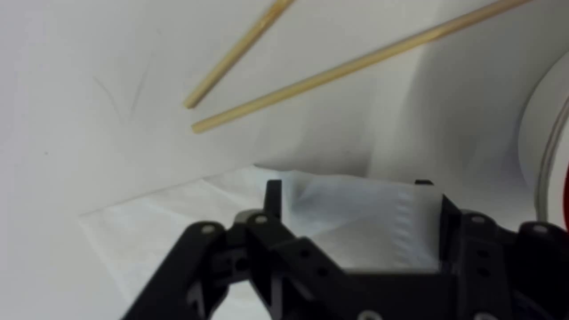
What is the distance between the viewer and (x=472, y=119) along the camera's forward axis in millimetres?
189

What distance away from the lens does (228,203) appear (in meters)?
0.20

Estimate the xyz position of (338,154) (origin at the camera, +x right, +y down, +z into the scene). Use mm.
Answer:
(31, -4, 195)

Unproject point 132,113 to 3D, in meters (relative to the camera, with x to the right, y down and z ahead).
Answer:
(-0.086, -0.027, 0.182)

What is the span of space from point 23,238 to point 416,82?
257mm

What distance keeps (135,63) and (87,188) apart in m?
0.08

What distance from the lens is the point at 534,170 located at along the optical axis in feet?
0.54

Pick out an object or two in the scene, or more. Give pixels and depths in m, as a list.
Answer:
- paper towel (111, 235): 0.208 m

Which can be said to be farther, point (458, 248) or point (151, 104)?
point (151, 104)

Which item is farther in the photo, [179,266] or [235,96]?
[235,96]

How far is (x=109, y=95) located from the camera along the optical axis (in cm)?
17.8

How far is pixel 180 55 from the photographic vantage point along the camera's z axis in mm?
172

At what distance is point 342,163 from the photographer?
19.7cm

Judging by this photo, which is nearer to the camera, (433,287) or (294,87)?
(433,287)

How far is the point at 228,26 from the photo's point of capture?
168mm

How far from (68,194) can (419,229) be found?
7.87 inches

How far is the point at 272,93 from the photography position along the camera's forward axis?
0.18 meters
